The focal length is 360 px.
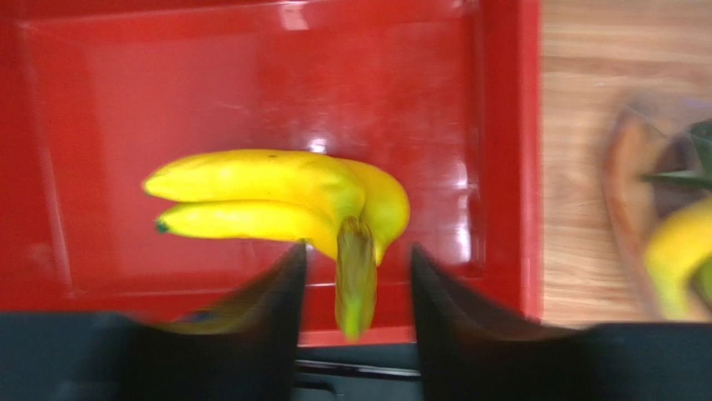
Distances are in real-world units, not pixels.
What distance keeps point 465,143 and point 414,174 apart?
0.173 feet

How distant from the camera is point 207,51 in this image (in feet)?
1.056

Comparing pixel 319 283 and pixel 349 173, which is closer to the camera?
pixel 349 173

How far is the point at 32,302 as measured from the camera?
315mm

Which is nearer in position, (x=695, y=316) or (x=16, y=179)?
(x=695, y=316)

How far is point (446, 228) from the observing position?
13.01 inches

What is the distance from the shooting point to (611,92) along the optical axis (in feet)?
1.025

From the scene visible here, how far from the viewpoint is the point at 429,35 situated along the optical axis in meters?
0.311

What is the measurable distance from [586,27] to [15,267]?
531mm

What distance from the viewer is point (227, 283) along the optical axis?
1.142 ft

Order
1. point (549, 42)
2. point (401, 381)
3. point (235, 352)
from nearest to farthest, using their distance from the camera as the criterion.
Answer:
point (235, 352), point (549, 42), point (401, 381)

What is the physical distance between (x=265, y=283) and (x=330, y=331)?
7.19 inches

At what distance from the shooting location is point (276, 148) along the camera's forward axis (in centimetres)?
33.0

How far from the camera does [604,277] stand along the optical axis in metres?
0.332

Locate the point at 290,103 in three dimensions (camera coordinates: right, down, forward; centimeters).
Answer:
(-6.3, -9.0, 32.4)

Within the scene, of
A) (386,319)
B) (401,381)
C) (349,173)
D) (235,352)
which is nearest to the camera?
(235,352)

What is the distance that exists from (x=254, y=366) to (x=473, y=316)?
0.148 ft

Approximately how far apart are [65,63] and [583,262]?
0.512 m

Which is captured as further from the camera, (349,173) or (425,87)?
(425,87)

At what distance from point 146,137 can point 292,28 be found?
16.9cm

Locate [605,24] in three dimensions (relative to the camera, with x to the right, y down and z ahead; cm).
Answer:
(21.0, -15.4, 30.6)

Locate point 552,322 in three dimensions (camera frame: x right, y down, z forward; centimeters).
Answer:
(18.2, 11.2, 34.0)

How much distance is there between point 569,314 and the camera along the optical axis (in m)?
0.338
